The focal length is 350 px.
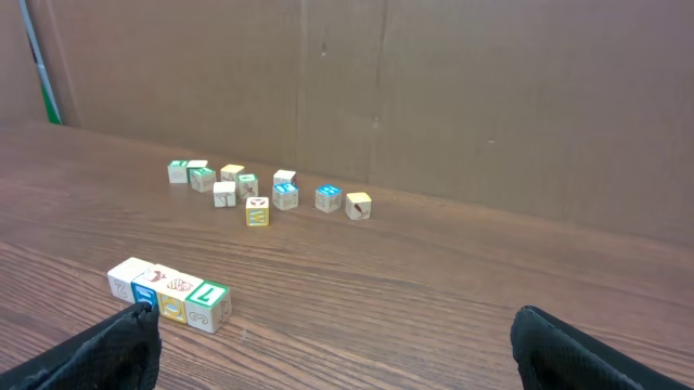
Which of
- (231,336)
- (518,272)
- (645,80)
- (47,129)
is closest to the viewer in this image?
(231,336)

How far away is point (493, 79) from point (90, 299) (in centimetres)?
58.0

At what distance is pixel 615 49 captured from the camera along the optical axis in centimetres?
46.4

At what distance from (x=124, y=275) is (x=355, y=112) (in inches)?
16.79

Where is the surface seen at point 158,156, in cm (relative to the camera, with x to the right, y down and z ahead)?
(-37.7, -7.5, 71.5)

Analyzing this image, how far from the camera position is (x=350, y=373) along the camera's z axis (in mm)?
293

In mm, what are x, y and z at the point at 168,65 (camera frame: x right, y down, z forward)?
(-364, -267, 728)

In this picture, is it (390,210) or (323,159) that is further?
(323,159)

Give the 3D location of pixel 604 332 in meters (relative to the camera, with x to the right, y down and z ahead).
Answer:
(0.265, 0.141, 0.353)

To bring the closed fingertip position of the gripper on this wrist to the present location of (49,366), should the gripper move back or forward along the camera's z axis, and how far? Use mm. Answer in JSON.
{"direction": "back", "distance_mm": 32}

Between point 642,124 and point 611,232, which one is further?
point 611,232

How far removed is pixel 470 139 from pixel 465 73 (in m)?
0.104

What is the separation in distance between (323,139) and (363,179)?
10.6 centimetres

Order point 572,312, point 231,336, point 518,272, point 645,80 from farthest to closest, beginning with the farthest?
point 645,80 > point 518,272 > point 572,312 > point 231,336

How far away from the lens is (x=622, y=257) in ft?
1.589

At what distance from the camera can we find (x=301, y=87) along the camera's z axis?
0.634 m

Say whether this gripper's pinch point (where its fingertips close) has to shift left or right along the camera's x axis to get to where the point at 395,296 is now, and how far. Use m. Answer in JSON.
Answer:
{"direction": "right", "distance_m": 0.056}

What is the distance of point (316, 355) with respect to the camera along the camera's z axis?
0.306 metres

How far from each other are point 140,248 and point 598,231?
26.02 inches

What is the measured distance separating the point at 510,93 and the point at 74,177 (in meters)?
0.729

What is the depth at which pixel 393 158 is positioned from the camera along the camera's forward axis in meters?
0.628

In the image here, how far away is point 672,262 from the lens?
0.481 meters

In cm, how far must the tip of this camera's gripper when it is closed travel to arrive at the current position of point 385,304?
29.0

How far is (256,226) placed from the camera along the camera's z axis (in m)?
0.493

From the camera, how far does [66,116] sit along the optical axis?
917 mm

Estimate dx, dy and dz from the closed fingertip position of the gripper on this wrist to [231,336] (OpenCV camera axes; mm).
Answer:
(-102, 95, 224)

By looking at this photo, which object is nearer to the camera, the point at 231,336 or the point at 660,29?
the point at 231,336
